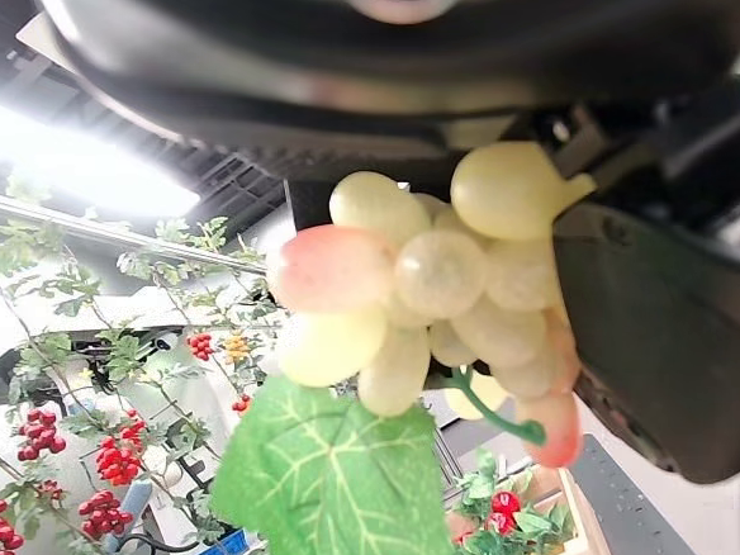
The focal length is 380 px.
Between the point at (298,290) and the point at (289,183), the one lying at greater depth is the point at (289,183).
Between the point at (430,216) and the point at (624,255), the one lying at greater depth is the point at (430,216).
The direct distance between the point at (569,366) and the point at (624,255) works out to 3.7 cm.
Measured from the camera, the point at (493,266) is 8.2 cm away.
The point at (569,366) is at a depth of 8.8 cm.
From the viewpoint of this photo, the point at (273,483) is 9.6 cm away.
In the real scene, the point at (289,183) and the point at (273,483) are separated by 7.8 cm, point to point.
